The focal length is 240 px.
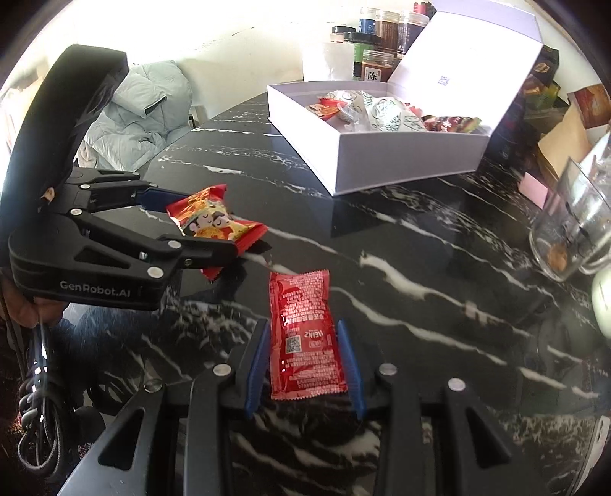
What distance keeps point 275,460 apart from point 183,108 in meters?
0.99

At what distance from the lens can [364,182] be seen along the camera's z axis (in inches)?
7.76

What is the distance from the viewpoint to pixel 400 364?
0.12m

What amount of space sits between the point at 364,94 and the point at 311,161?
0.593 ft

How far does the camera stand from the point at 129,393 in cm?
10.2

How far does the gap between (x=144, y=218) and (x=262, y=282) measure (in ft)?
0.50

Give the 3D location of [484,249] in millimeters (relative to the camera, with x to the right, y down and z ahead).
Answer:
(161, -13, 162)

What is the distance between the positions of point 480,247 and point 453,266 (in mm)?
46

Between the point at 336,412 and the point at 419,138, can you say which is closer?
the point at 336,412

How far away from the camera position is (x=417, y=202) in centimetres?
19.5

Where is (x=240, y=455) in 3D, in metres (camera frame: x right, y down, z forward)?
(-0.032, 0.100, 0.089)

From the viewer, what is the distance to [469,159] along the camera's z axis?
8.47 inches

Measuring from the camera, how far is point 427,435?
8.9 centimetres

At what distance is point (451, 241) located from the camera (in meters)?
0.17

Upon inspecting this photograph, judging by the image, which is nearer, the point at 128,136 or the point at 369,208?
the point at 369,208

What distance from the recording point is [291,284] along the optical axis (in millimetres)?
142

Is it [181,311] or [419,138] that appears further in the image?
[419,138]
